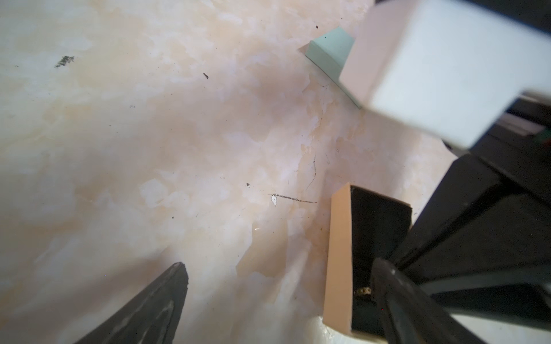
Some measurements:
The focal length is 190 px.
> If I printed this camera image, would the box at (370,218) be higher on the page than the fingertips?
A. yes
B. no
A
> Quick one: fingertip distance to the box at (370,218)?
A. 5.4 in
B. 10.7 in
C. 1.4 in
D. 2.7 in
D
